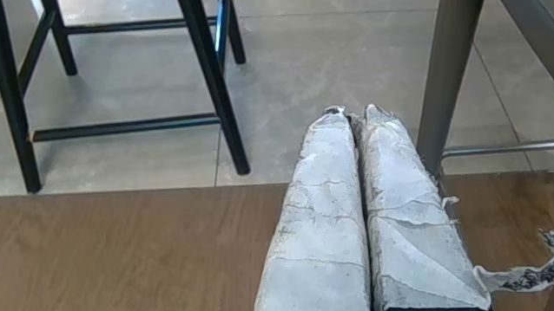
Point (227, 263) or point (517, 80), farther from camera?
point (517, 80)
Is it the case that point (45, 169) is closer to the camera than point (364, 68)?
Yes
Range to point (218, 66)? (Unit: mm) Just the number.
945
Roughly how far is point (108, 299) from point (517, 80) in the actual scene? (Unit: mm) Just the number.
960
Compute the norm of the vector from point (45, 169) to point (227, 263). (Unit: mm) Just the number.
437
the depth at point (419, 10)? (Unit: mm) Just the number.
1472
